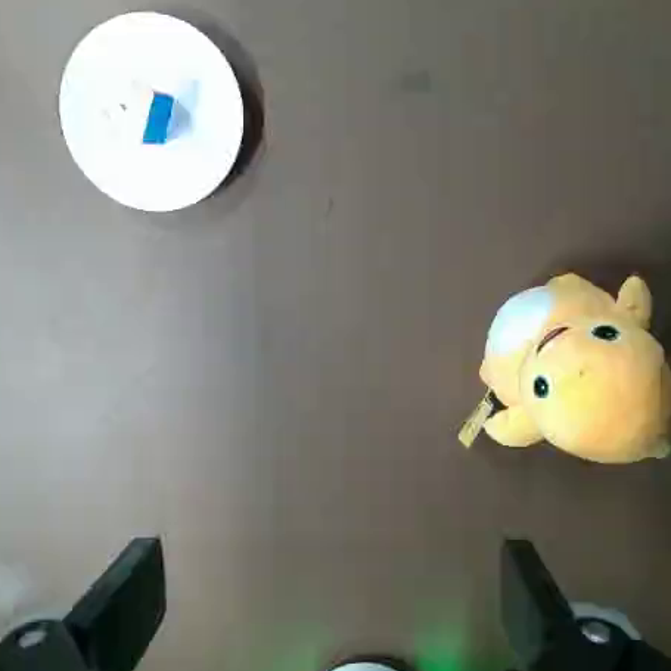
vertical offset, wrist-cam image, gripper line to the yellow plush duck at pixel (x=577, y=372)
0.4 cm up.
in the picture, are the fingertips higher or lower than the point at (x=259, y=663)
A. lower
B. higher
B.
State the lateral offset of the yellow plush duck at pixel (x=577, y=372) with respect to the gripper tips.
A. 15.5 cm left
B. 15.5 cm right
B.
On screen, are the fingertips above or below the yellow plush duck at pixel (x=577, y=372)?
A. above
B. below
B.
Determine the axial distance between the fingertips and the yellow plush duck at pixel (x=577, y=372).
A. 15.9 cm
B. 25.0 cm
B.
